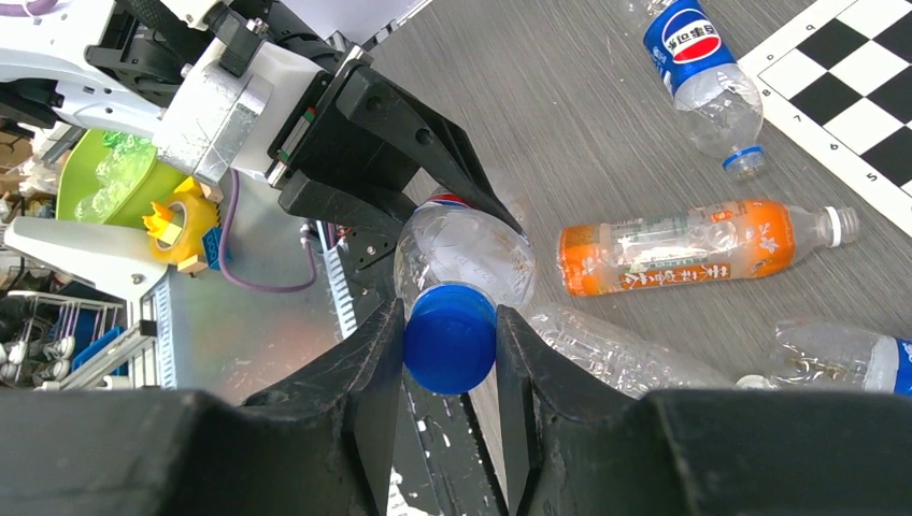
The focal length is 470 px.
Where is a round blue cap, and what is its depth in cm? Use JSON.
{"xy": [451, 339], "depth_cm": 13.7}
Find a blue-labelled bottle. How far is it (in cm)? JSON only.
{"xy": [464, 269], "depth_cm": 19.4}
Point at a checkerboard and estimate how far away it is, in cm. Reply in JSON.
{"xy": [830, 70], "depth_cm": 39.5}
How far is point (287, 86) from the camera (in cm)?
20.3
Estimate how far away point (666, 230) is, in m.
0.37
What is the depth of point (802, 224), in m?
0.34
